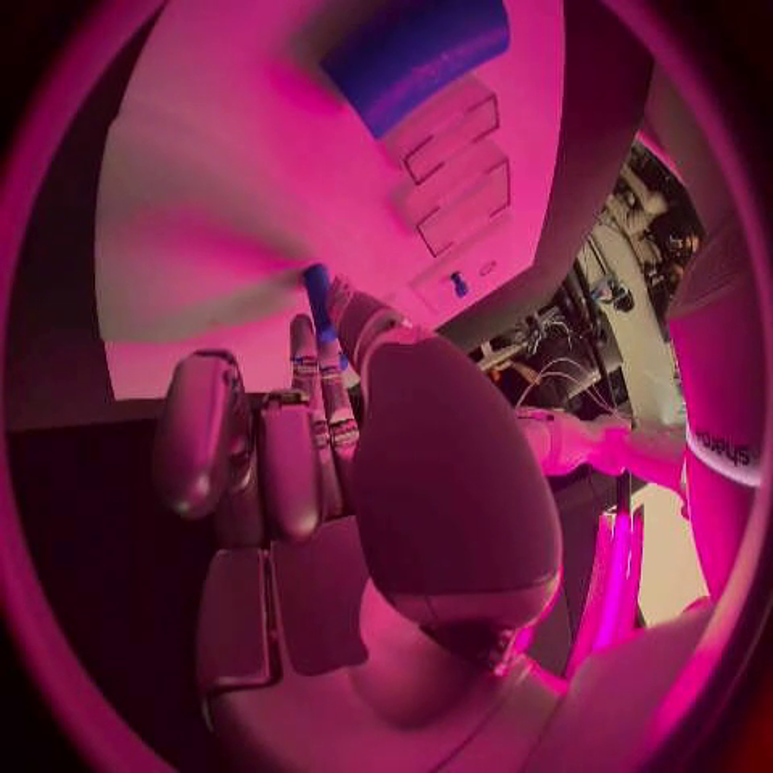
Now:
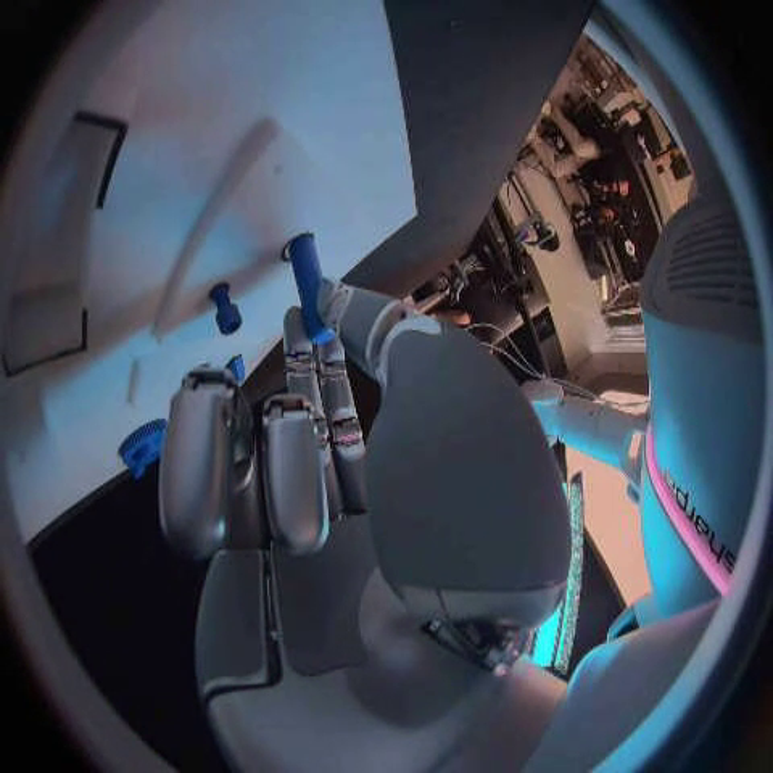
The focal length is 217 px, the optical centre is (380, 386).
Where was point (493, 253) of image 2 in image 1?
[573, 304]
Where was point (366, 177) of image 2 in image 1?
[521, 240]
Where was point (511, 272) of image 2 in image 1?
[587, 320]
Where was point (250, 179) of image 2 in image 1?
[494, 229]
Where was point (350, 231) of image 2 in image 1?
[503, 267]
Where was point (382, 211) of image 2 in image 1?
[519, 259]
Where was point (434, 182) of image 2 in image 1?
[545, 246]
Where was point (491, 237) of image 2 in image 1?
[572, 291]
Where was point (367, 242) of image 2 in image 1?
[506, 277]
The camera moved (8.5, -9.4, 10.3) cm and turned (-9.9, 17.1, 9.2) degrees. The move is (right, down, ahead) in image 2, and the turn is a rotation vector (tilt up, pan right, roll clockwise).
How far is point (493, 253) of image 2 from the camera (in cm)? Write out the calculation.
Same point in image 1: (573, 304)
Lens distortion: too large to triangulate
Estimated depth: about 49.0 cm
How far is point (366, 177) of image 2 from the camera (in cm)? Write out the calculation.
Same point in image 1: (521, 240)
Lens distortion: too large to triangulate
Estimated depth: about 10.6 cm
